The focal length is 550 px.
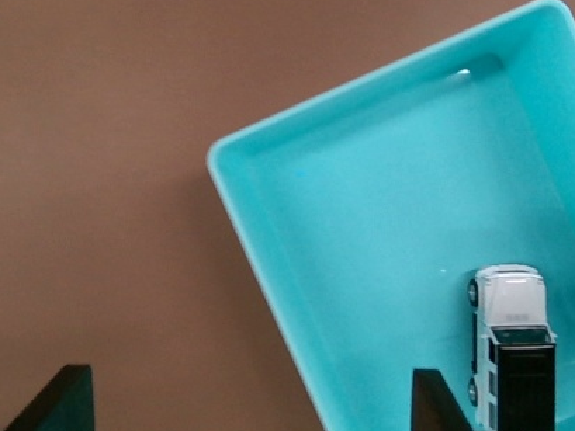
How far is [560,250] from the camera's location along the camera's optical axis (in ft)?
1.44

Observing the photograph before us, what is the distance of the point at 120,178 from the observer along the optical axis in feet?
1.46

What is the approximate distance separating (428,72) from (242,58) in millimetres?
147

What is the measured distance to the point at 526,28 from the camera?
355mm

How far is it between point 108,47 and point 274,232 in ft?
0.66

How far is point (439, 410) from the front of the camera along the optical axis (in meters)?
0.13

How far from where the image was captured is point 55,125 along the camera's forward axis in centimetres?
44.1

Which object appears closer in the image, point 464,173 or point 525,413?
point 525,413

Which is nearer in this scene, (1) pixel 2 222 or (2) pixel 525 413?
(2) pixel 525 413

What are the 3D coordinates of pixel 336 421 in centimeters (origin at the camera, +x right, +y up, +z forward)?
(3.5, -14.7, 39.6)

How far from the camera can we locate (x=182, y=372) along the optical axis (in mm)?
457

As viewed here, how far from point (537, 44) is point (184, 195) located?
0.29 meters

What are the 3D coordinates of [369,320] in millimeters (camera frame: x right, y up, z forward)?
(67, -86, 450)

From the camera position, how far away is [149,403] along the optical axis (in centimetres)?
46.0

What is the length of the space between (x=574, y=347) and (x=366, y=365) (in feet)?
0.56

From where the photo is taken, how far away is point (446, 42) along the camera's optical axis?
33.2 cm

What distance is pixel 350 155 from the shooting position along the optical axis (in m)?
0.44

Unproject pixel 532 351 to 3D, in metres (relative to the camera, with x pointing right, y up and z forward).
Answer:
(0.175, -0.097, 0.392)

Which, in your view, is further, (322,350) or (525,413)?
(322,350)

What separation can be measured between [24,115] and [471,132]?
364mm

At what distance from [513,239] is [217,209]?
0.792 feet
